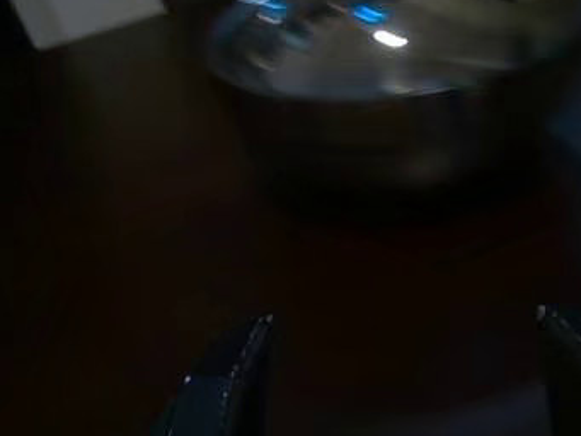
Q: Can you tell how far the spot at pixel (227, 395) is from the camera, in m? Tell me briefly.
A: The camera sees the spot at pixel (227, 395) at a depth of 0.084 m.
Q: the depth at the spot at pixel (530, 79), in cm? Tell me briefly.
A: The estimated depth of the spot at pixel (530, 79) from the camera is 24.0 cm.
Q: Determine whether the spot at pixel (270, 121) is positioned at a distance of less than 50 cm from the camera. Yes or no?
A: Yes.
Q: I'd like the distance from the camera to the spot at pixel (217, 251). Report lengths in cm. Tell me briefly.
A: The spot at pixel (217, 251) sits 29.3 cm from the camera.
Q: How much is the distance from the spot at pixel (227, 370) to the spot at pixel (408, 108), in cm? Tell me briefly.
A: Straight-line distance, the spot at pixel (227, 370) to the spot at pixel (408, 108): 17.1 cm.
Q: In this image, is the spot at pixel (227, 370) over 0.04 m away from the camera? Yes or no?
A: Yes.
